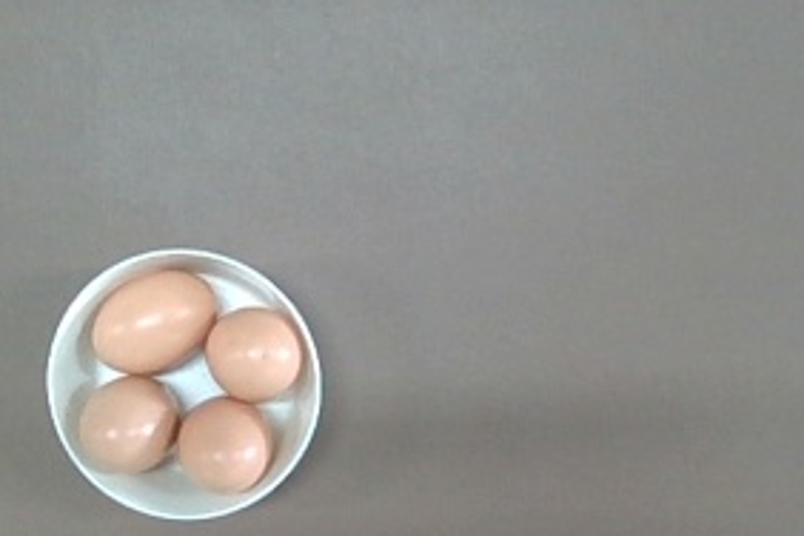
(1) Looking at the egg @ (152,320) and the bowl @ (158,491), which would be longer if you measured them in real life?
Solution: bowl
(2) Picture-wise, does getting the bowl @ (158,491) to the egg require moving it down or up?
Solution: up
